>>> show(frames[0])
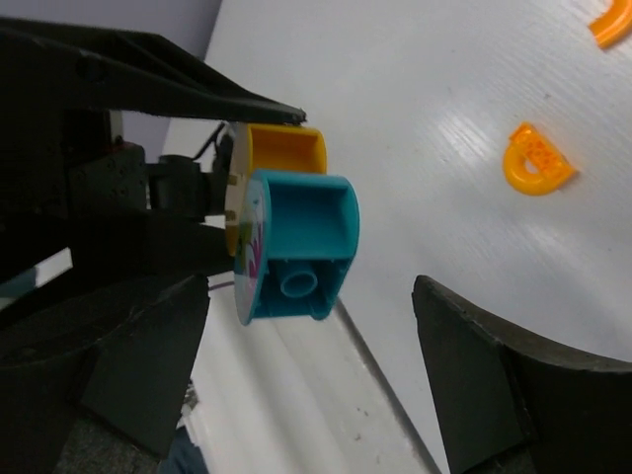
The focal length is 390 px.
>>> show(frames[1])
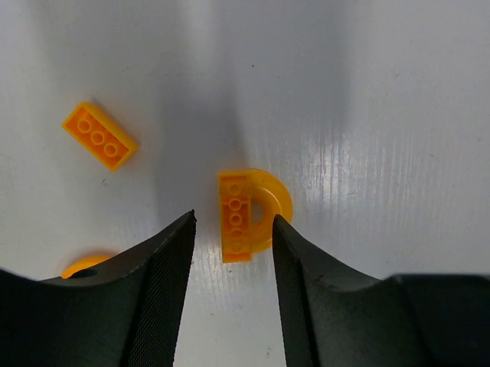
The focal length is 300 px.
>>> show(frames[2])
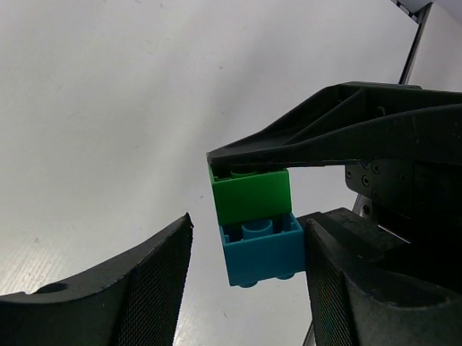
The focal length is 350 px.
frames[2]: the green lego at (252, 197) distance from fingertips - 0.6 inches.
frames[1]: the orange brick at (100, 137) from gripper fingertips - 3.0 inches.
